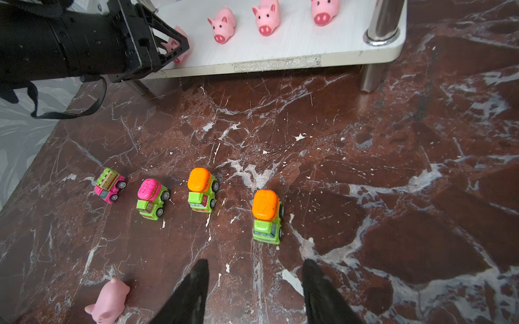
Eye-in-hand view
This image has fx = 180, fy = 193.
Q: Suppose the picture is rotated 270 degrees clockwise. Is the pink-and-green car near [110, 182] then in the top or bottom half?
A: Bottom.
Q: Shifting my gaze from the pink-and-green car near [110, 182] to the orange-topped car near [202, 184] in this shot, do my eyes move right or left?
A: Right.
